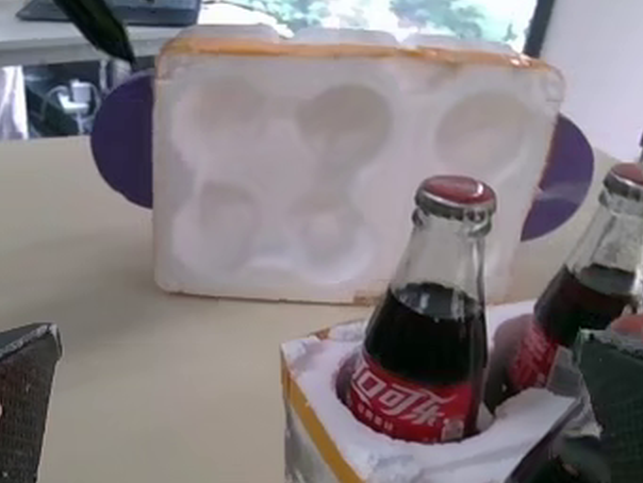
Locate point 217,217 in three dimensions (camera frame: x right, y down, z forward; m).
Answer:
(-0.071, -0.016, 0.505)

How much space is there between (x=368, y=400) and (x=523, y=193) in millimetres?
263

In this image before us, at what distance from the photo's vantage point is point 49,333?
3.71 inches

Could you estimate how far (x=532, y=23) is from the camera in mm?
1209

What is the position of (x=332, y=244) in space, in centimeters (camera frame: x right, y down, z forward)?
(0.6, 0.2, 51.9)

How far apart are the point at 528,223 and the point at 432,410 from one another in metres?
0.308

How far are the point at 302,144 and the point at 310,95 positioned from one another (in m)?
0.033

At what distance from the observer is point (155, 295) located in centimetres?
54.6

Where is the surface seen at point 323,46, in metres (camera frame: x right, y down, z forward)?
(-0.001, -0.116, 0.460)

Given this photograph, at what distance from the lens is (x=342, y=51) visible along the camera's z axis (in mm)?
457

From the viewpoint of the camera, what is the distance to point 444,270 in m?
0.276

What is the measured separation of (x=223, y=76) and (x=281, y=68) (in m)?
0.036

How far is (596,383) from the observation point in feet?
0.342

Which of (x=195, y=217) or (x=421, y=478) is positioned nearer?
(x=421, y=478)

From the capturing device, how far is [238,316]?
0.532 m

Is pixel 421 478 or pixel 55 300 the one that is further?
pixel 55 300

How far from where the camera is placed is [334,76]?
46.3cm

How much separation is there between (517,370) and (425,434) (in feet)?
0.224

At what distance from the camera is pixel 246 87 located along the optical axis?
18.32 inches
